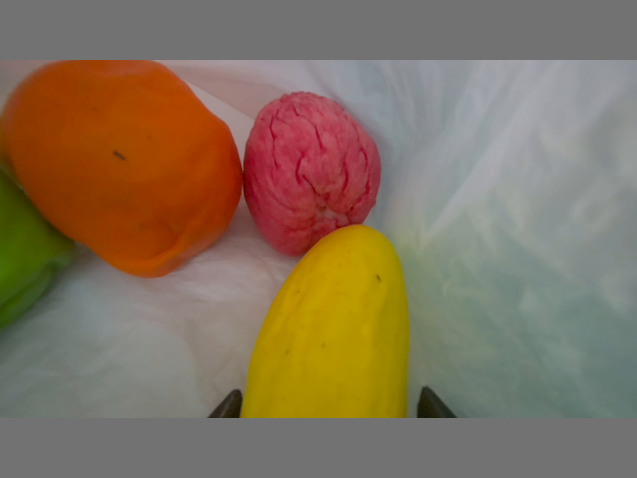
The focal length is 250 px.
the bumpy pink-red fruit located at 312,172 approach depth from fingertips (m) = 0.038
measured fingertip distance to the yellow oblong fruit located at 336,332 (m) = 0.040
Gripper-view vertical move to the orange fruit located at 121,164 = up
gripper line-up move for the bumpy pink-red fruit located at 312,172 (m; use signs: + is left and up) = (0.005, 0.072)
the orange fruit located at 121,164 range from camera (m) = 0.075
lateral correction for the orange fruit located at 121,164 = left
